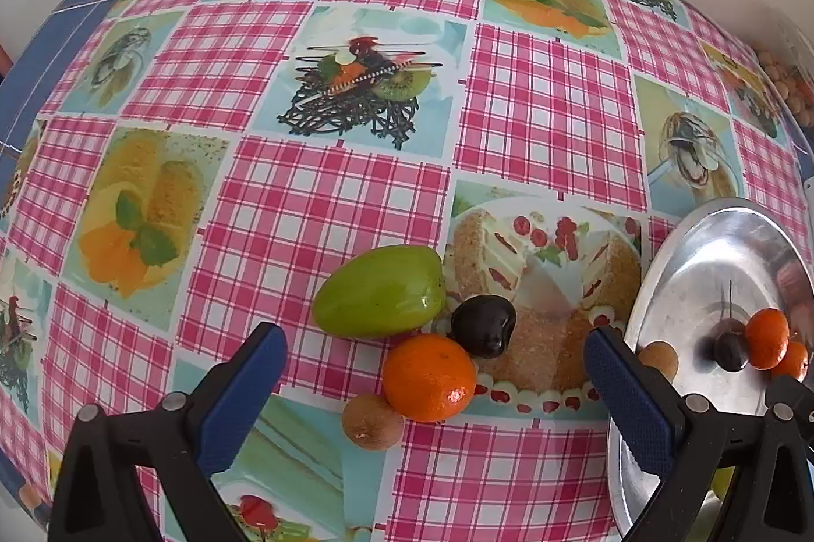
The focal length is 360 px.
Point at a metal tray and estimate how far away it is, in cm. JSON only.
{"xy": [728, 258], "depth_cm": 18.4}
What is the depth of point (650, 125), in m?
0.218
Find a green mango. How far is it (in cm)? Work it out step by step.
Location: (389, 289)
Endpoints: (313, 299), (443, 284)
Apparent span = sqrt((443 - 313)^2 + (299 - 284)^2) = 131 px
Real span: about 5.3 cm
Depth = focal length * real span / apparent span = 360 * 5.3 / 131 = 14.6 cm
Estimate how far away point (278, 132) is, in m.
0.190
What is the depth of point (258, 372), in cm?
8.3
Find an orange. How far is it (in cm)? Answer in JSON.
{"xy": [427, 374], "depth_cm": 12.6}
